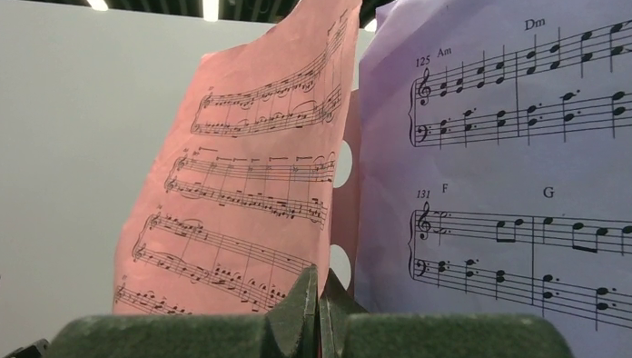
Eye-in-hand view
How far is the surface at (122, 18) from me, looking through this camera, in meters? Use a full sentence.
The estimated depth of the surface at (122, 18) from the camera is 0.570 m.
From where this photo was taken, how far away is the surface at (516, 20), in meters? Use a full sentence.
The camera sees the surface at (516, 20) at a depth of 0.097 m.
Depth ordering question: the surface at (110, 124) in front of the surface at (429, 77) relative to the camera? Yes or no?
No
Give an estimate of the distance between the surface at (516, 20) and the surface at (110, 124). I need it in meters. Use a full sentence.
The straight-line distance between the surface at (516, 20) and the surface at (110, 124) is 0.593 m.
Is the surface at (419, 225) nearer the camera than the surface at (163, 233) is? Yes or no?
Yes
